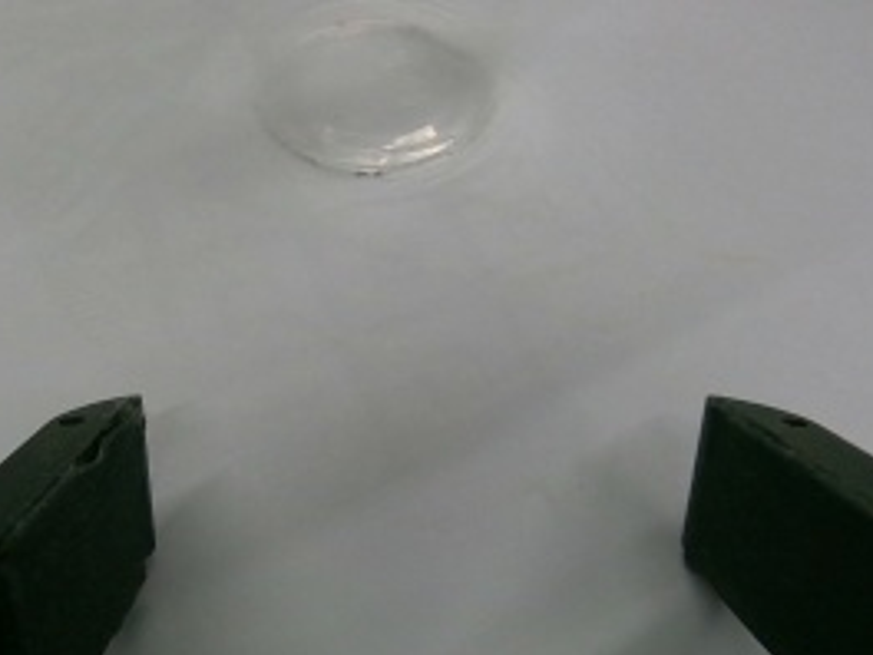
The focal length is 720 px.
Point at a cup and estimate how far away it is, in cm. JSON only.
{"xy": [375, 87], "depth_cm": 15.5}
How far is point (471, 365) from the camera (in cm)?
12.1
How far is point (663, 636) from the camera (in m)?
0.099
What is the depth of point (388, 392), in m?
0.119
